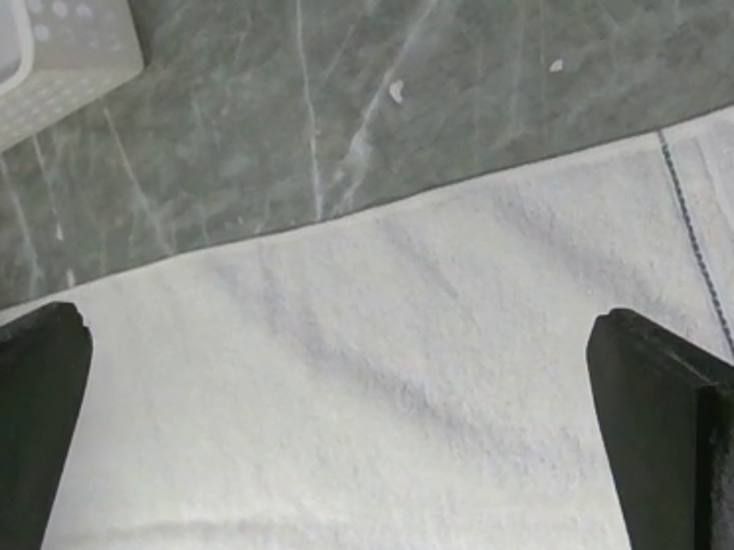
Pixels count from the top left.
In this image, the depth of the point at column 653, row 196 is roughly 33.0 centimetres.
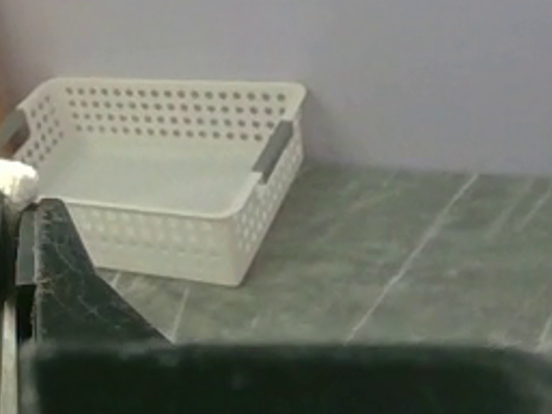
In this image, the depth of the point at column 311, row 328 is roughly 76.3 centimetres.
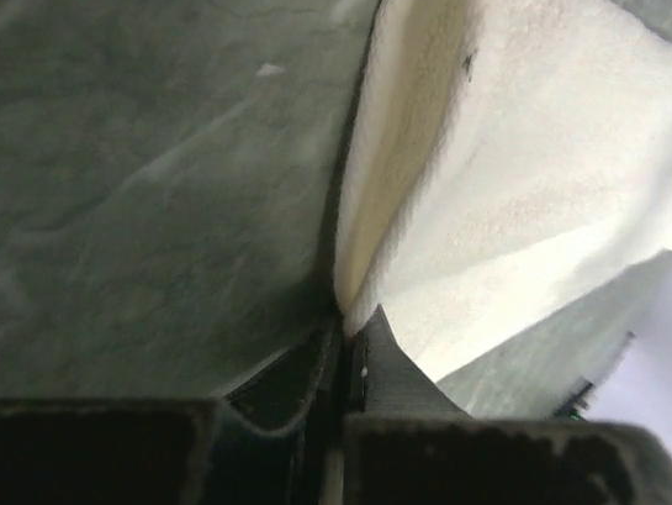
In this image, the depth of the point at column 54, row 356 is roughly 9.5 centimetres.
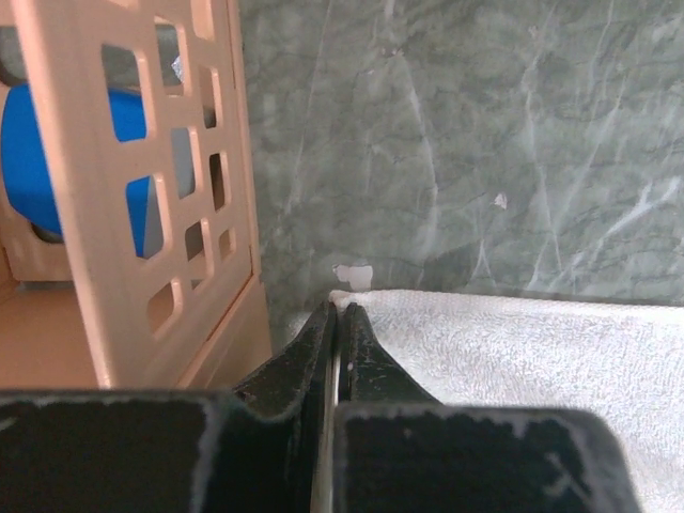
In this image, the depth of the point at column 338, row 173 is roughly 14.7 centimetres.
